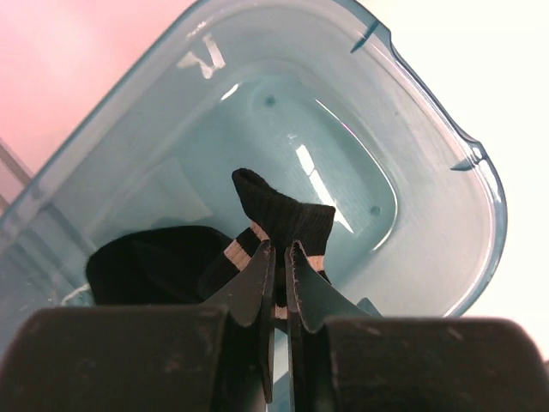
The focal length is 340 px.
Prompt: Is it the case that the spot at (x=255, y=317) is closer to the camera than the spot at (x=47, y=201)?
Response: yep

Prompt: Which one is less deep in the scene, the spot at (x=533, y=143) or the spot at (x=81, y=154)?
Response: Going with the spot at (x=81, y=154).

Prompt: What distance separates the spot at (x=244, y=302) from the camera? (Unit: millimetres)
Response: 81 millimetres.

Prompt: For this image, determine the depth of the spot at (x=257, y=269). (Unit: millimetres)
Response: The depth is 107 millimetres.

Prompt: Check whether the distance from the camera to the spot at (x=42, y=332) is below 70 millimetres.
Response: yep

